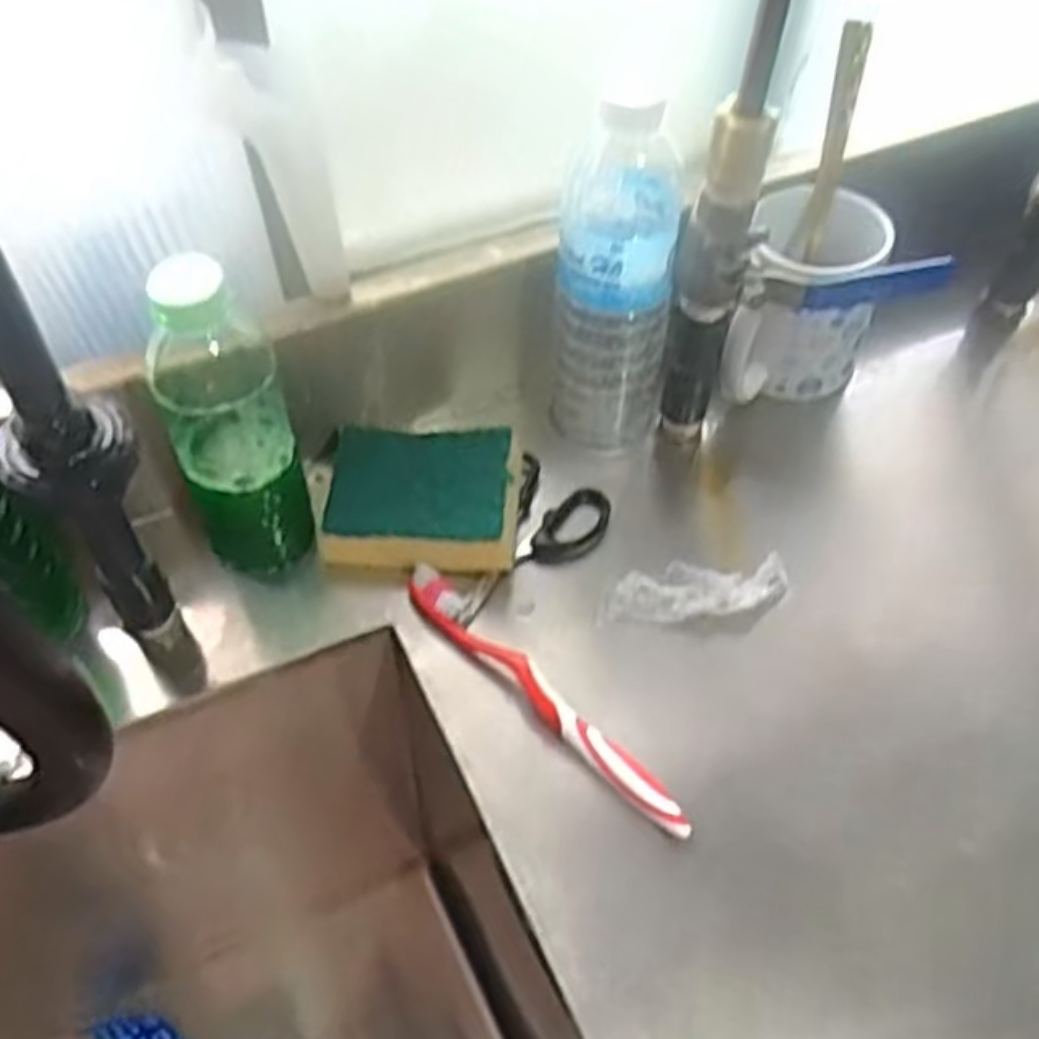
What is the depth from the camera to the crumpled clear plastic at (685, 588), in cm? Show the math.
Edge pixels: (606, 602), (789, 585)
Actual size across the view ≈ 9.6 cm
Size in the image = sqrt((789 - 606)^2 + (602 - 585)^2) = 184 px
Focal length ≈ 1060 px
Distance from the camera = focal length * actual size / size in the image = 1060 * 9.6 / 184 = 55.3 cm
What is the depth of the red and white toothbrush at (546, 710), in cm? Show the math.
Edge pixels: (409, 576), (689, 838)
Actual size across the view ≈ 18.5 cm
Size in the image = sqrt((689 - 409)^2 + (838 - 576)^2) = 383 px
Distance from the camera = focal length * actual size / size in the image = 1060 * 18.5 / 383 = 51.2 cm
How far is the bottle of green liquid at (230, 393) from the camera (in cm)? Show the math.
Edge pixels: (175, 253), (281, 574)
Actual size across the view ≈ 16.1 cm
Size in the image = sqrt((281 - 175)^2 + (574 - 253)^2) = 338 px
Distance from the camera = focal length * actual size / size in the image = 1060 * 16.1 / 338 = 50.5 cm
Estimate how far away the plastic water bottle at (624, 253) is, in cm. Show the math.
Edge pixels: (631, 98), (590, 448)
Actual size across the view ≈ 18.3 cm
Size in the image = sqrt((631 - 590)^2 + (448 - 98)^2) = 352 px
Distance from the camera = focal length * actual size / size in the image = 1060 * 18.3 / 352 = 55.1 cm
